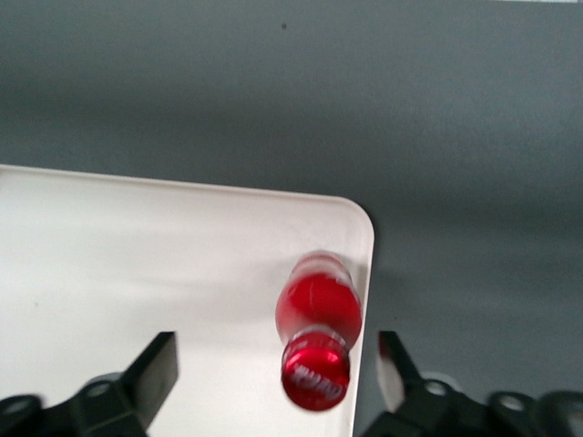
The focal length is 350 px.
> i need the depth for the surface at (385, 225)
Answer in cm.
31.4
> what is distance of the tray near (137, 254) to the camera
Answer in cm.
32.8
> Where along the depth axis is the surface at (451, 192), counting from the camera (cm)?
31.0
